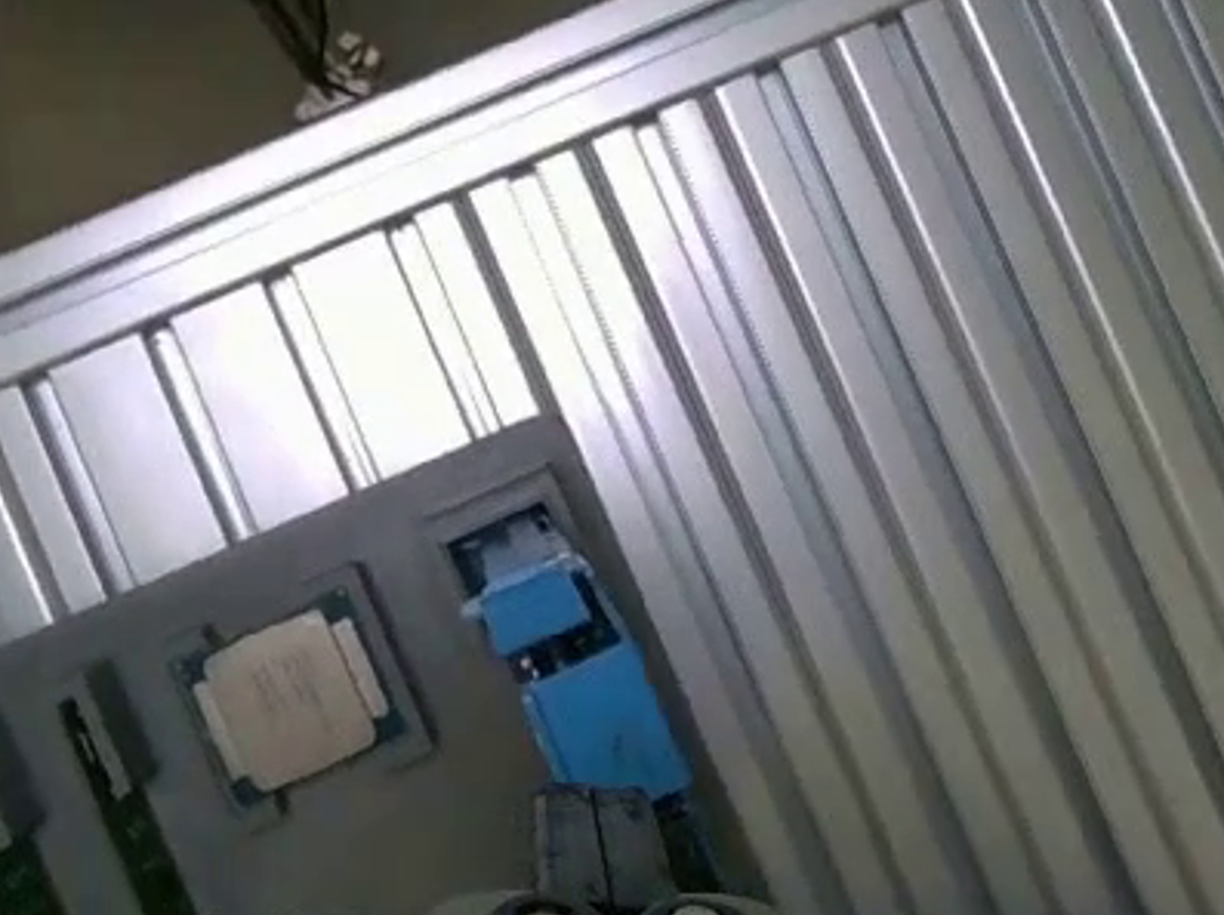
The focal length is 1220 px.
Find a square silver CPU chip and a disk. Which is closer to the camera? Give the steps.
Square silver CPU chip: at (294, 694), depth ≈ 33.7 cm
Disk: at (559, 660), depth ≈ 20.2 cm
Comparison: 20.2 < 33.7
Closer to the camera: disk
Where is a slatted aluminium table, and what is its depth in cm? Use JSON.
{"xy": [1052, 371], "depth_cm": 36.2}
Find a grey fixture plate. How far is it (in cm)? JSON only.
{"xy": [408, 522], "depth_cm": 35.3}
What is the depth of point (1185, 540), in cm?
35.9
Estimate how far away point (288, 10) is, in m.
0.638
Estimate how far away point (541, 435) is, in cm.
35.6
